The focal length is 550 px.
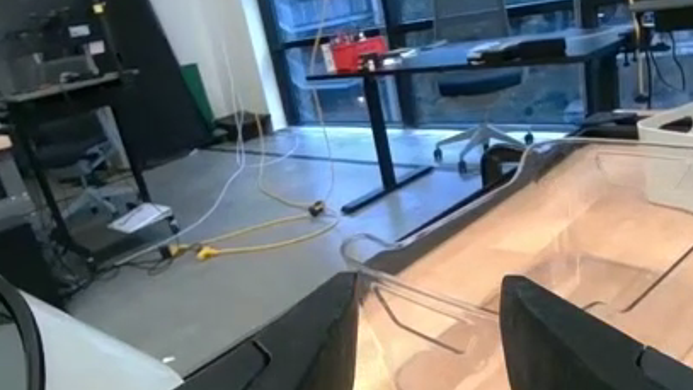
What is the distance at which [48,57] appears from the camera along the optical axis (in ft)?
9.977

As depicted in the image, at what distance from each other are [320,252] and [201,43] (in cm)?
291.4

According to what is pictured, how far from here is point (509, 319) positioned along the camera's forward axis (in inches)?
3.81

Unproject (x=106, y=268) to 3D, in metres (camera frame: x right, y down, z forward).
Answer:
(-1.352, 0.414, 3.176)

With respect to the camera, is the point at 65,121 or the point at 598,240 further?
the point at 65,121

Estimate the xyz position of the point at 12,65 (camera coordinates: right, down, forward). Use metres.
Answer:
(-1.731, -0.673, 2.947)

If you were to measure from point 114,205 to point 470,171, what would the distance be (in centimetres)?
232.9

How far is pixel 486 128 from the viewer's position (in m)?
3.574

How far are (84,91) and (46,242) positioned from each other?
0.855 metres

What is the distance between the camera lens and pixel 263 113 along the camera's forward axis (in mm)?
5177

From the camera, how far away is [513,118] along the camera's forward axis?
11.826 feet

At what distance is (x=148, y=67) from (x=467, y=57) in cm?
319.4

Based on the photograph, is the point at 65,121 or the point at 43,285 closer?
the point at 43,285

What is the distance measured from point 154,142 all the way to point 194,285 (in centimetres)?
234.5

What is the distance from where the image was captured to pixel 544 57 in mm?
2024

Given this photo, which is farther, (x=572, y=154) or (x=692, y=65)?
(x=692, y=65)

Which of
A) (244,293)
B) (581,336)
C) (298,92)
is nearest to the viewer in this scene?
(581,336)

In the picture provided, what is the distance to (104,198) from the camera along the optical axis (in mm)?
3728

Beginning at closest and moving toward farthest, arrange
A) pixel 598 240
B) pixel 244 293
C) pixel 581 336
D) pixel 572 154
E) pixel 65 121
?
pixel 581 336 → pixel 598 240 → pixel 572 154 → pixel 244 293 → pixel 65 121

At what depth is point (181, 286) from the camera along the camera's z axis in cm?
272.6

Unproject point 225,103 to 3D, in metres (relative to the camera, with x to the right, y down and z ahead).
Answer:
(-1.084, -0.830, 5.048)

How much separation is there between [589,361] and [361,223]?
9.526 ft

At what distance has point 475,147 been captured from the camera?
3.613 m
